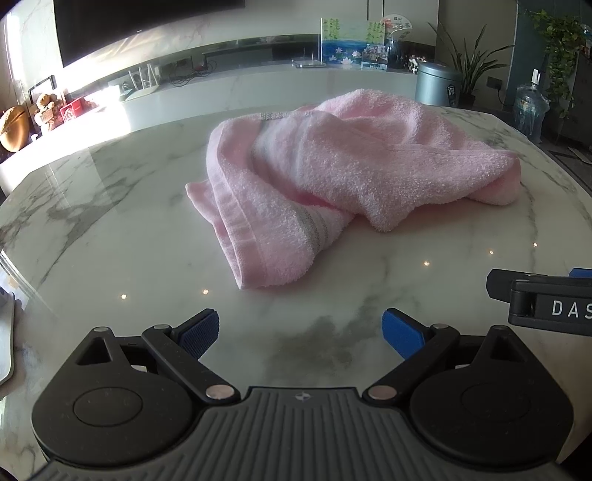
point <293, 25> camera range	1.222 m
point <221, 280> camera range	0.189 m
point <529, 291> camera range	0.104 m
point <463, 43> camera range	1.224 m
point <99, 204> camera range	0.270 m
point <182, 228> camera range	0.229 m
